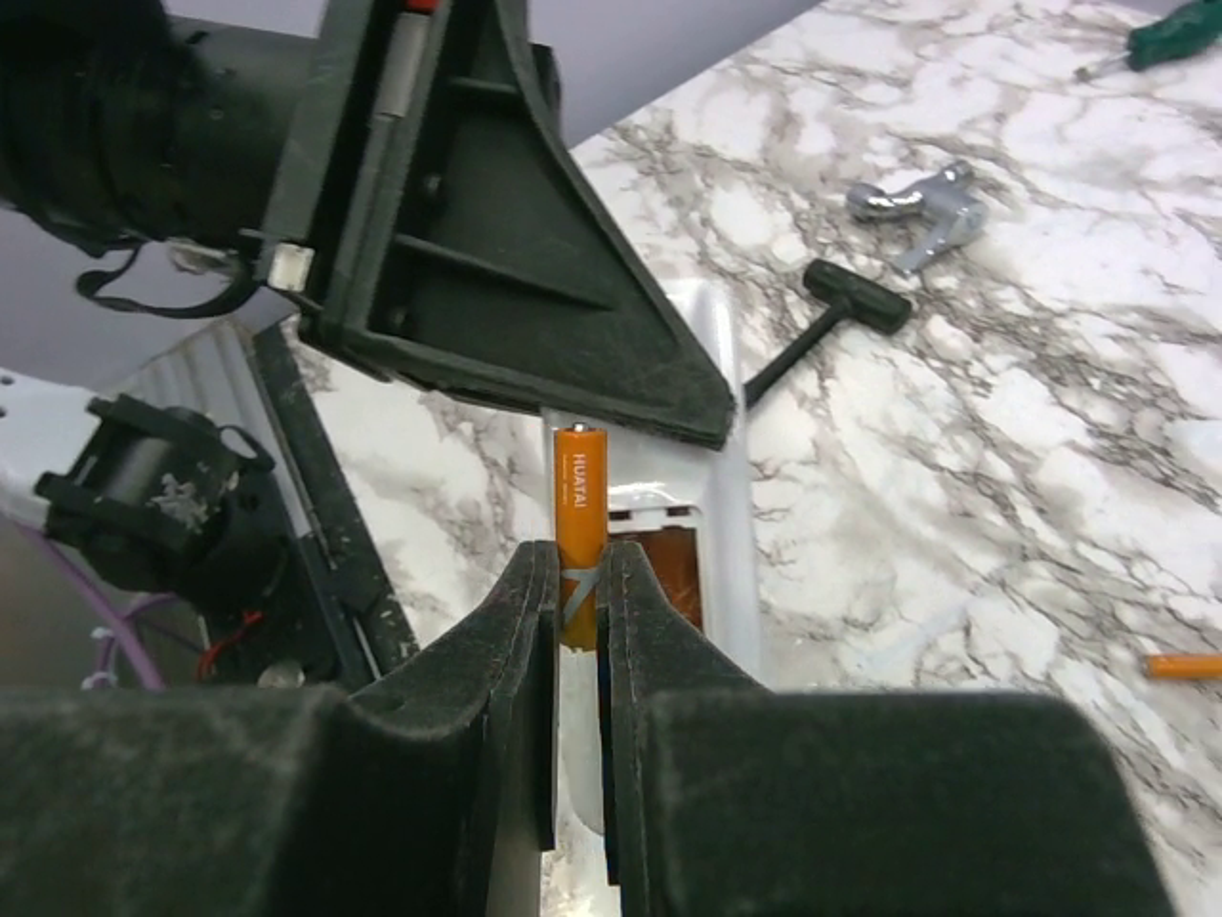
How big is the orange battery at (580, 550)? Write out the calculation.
Actual size ~ 4.3 cm
Opposite edges: (580, 425), (580, 648)
Size in pixels = 648 - 425 = 223 px
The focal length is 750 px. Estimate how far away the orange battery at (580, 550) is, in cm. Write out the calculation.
Depth = focal length * actual size / size in pixels = 750 * 4.3 / 223 = 14.5 cm
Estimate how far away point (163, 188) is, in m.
0.173
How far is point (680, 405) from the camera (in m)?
0.163
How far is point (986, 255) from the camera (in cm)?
48.5
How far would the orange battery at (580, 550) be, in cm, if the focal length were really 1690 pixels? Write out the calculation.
Depth = focal length * actual size / size in pixels = 1690 * 4.3 / 223 = 32.6 cm
